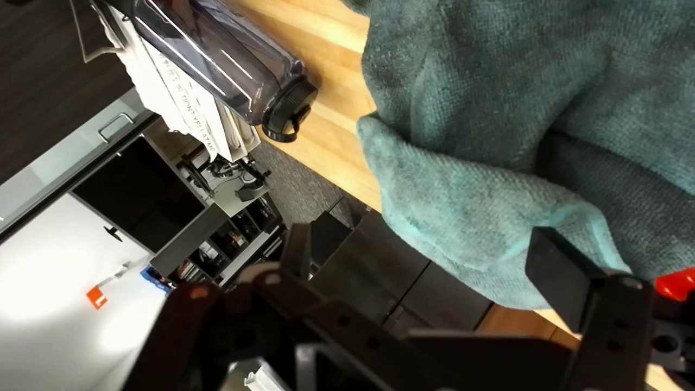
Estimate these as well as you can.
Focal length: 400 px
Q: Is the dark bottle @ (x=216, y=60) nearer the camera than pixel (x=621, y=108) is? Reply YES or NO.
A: NO
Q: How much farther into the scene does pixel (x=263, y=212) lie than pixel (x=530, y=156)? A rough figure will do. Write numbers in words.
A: Five hundred fifty-seven centimetres
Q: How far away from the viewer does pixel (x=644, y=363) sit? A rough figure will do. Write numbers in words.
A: Eight centimetres
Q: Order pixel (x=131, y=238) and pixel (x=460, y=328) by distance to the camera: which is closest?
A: Pixel (x=460, y=328)
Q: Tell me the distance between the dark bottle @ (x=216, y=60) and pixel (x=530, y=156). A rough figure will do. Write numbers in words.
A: Thirty-six centimetres
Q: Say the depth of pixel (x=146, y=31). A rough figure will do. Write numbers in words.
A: Forty-four centimetres
